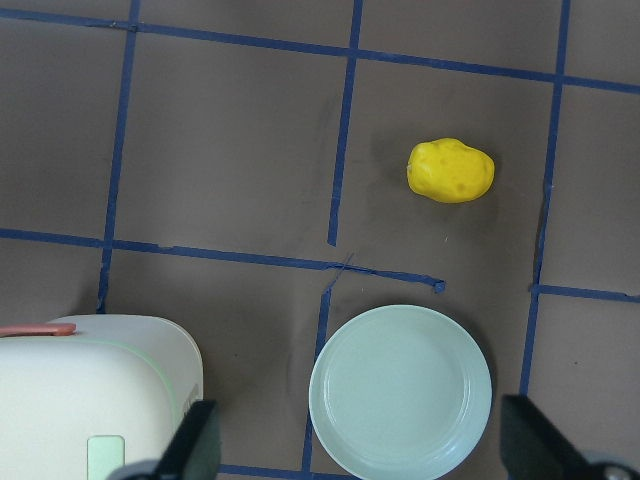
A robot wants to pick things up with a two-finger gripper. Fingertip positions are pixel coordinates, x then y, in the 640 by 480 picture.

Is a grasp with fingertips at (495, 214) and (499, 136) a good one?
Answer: No

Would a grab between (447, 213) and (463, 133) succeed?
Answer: Yes

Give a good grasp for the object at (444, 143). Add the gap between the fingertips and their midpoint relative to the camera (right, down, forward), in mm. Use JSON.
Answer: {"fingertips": [[444, 212], [451, 131]], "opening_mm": 87, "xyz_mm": [131, -70, 496]}

